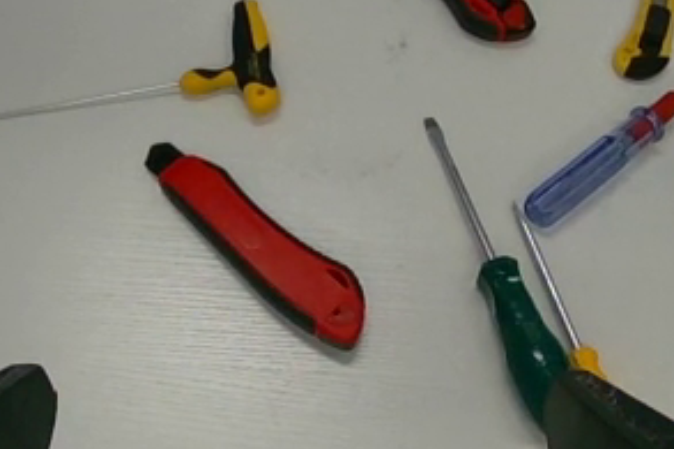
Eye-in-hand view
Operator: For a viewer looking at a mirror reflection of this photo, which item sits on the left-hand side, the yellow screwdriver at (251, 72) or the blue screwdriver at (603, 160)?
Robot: the blue screwdriver
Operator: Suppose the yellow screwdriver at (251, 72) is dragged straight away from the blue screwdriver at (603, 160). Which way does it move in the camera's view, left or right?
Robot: left
